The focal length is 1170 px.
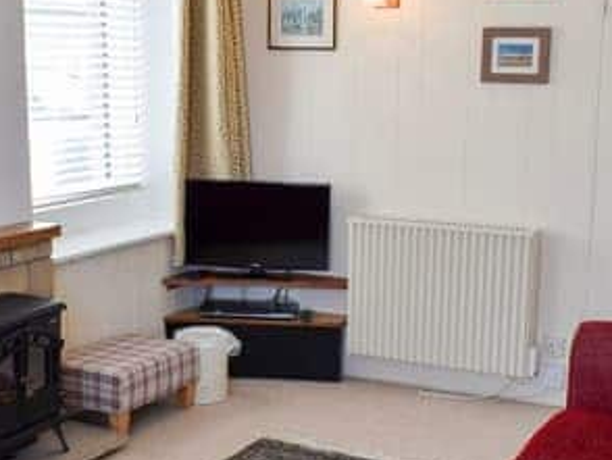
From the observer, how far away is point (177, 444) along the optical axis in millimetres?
4384

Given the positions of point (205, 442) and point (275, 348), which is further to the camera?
point (275, 348)

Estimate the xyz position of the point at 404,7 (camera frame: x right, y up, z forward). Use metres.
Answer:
(0.41, 0.95, 5.08)

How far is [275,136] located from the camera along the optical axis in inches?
215

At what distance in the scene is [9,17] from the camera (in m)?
4.24

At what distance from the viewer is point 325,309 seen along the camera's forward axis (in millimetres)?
5463

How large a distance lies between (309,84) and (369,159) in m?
0.44

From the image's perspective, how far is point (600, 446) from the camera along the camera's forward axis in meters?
3.08

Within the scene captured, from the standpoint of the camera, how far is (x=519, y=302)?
4908mm

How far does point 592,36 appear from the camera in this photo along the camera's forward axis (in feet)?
15.7

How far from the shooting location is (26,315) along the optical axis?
3.88 m

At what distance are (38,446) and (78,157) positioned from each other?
58.0 inches

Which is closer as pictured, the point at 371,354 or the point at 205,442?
the point at 205,442

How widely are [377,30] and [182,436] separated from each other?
196 centimetres

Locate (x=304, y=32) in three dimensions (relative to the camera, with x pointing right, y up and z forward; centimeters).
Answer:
(-1, 89, 531)

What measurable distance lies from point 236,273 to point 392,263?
758 millimetres

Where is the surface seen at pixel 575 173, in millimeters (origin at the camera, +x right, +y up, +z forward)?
(1081, 224, 4867)

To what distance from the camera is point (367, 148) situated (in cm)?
525

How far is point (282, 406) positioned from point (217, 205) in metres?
0.98

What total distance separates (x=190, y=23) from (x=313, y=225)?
3.47ft
